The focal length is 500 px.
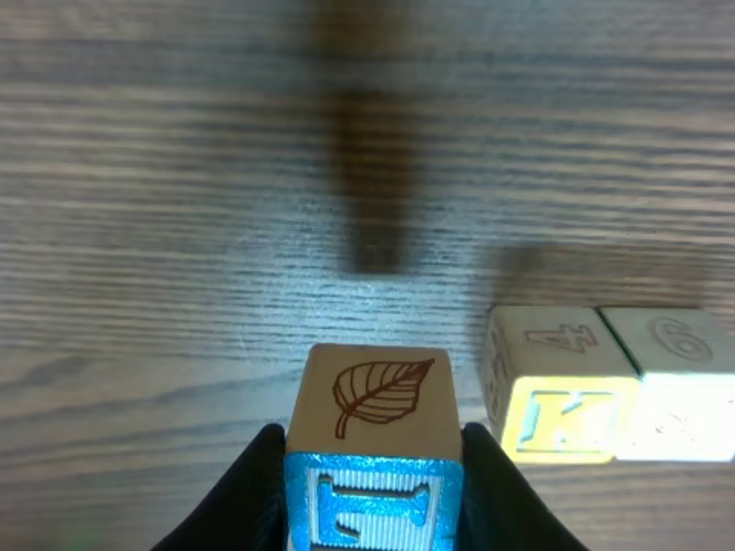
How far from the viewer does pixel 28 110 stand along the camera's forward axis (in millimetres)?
118

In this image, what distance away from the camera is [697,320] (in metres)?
0.137

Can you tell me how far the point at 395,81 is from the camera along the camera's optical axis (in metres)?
0.114

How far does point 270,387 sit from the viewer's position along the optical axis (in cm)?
16.1

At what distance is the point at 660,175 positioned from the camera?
12.4 centimetres

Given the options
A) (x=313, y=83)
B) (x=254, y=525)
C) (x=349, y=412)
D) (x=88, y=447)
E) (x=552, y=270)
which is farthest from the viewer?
(x=88, y=447)

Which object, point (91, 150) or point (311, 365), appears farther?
point (91, 150)

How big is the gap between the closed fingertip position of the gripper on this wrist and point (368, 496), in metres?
0.013

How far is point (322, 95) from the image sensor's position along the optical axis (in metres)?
0.116

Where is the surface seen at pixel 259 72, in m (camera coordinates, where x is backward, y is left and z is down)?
(-0.113, 0.025, -0.046)

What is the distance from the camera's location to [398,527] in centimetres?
8.4

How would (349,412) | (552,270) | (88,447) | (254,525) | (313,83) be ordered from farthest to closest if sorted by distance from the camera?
(88,447) > (552,270) > (313,83) > (349,412) > (254,525)

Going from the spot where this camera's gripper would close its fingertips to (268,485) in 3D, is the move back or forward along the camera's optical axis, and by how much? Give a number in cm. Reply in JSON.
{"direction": "back", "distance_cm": 2.1}

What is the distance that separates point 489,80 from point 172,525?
20.0 centimetres

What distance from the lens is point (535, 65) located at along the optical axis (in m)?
0.112

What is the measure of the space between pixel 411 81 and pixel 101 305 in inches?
4.26

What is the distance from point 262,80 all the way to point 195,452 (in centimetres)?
13.1

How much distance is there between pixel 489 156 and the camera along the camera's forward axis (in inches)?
4.81

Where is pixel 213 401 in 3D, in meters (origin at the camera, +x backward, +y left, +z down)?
(-0.164, 0.051, 0.042)

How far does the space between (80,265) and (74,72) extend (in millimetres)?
53

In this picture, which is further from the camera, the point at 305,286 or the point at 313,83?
the point at 305,286

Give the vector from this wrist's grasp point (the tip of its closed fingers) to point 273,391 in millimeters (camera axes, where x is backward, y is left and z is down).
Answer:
(-66, 29, 4)

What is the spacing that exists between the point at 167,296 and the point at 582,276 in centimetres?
11.8

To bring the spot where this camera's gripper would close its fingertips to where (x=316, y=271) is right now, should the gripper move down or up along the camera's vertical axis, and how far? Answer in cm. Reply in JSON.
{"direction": "up", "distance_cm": 3.5}

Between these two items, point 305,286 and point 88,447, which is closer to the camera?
point 305,286

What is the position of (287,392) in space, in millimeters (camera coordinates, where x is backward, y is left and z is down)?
(-162, 26, 38)
